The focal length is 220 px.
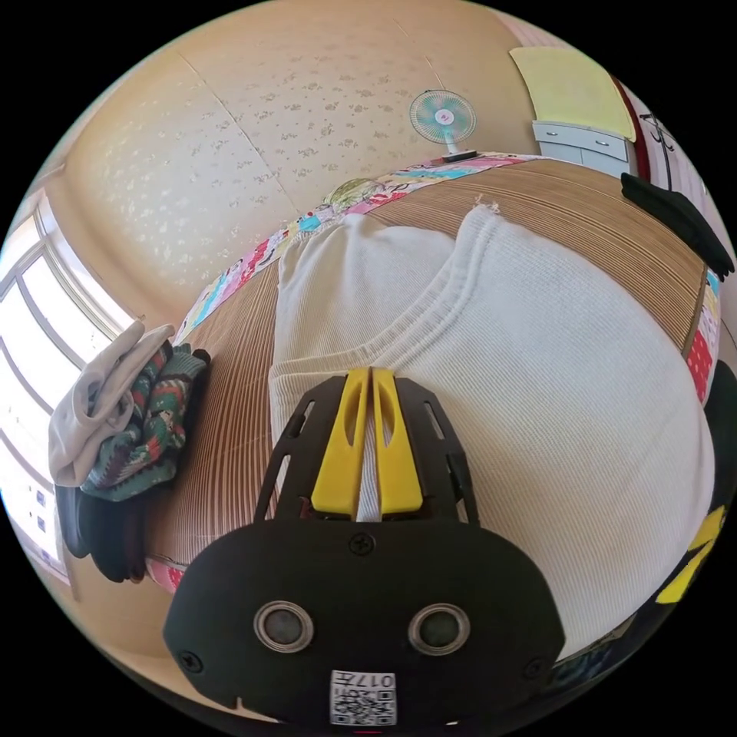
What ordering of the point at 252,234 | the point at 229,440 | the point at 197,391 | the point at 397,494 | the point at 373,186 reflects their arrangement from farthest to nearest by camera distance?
the point at 252,234 → the point at 373,186 → the point at 197,391 → the point at 229,440 → the point at 397,494

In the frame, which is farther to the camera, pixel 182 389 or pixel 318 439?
pixel 182 389

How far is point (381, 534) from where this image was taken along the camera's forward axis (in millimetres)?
48

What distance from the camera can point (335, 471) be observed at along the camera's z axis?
0.233ft

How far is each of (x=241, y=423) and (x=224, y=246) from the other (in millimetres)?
1634

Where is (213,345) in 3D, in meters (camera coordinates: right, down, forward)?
(-0.418, -0.083, 0.489)

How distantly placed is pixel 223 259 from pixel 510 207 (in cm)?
175.7

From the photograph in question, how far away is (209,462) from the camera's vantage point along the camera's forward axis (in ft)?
0.75

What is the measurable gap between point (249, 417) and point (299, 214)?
1.52 metres

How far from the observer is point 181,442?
0.25 meters

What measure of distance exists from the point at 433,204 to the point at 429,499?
0.63 meters

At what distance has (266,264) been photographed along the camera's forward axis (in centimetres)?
73.9

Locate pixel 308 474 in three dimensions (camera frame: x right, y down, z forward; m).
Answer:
(-0.021, 0.034, 0.069)

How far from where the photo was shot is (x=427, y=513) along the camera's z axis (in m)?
0.06

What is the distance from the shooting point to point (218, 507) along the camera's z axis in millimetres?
182

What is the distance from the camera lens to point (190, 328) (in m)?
0.82

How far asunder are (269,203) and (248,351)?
139.8 centimetres

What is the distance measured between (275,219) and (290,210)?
0.12 meters

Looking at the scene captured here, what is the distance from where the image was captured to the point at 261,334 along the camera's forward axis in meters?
0.36

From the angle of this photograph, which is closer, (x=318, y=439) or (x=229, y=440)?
(x=318, y=439)

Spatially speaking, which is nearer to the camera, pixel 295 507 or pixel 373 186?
pixel 295 507

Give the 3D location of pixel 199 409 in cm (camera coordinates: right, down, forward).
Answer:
(-31.6, 6.2, 32.7)

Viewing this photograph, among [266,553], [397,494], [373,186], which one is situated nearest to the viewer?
[266,553]
